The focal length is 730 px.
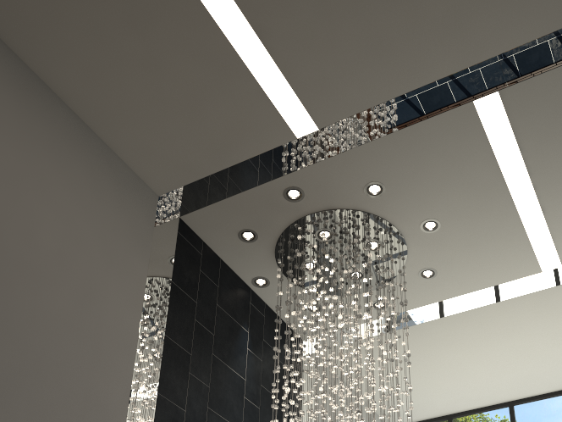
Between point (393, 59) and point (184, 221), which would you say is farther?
point (184, 221)

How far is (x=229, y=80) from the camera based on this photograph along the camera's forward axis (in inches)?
234

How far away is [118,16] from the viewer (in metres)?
5.62

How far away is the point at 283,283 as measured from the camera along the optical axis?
772 cm

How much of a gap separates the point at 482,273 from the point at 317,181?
2.09m

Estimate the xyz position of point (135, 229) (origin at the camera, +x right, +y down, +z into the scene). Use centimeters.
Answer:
(-121, 17, 638)

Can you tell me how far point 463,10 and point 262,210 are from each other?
2.45 meters

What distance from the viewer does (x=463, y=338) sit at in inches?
328

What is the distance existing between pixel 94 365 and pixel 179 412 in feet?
3.23

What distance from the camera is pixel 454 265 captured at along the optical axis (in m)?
7.39

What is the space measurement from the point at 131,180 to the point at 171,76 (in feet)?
3.49

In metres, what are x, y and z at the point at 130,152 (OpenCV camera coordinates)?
(-1.24, -0.44, 6.52)

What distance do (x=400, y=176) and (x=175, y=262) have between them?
6.95 feet

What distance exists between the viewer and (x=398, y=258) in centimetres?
695

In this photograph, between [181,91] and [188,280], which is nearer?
[181,91]

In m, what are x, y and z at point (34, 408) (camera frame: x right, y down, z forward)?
(-1.60, 1.24, 4.67)

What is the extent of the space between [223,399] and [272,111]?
252cm

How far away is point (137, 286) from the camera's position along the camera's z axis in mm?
6105

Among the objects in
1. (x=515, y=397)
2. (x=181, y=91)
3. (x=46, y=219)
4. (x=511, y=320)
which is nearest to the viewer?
(x=46, y=219)

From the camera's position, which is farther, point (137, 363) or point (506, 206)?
point (506, 206)

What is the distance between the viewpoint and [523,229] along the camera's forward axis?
22.8ft

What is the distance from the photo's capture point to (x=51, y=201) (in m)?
5.60

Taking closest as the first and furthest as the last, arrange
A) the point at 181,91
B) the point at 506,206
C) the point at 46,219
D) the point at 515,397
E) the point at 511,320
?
the point at 46,219 → the point at 181,91 → the point at 506,206 → the point at 511,320 → the point at 515,397
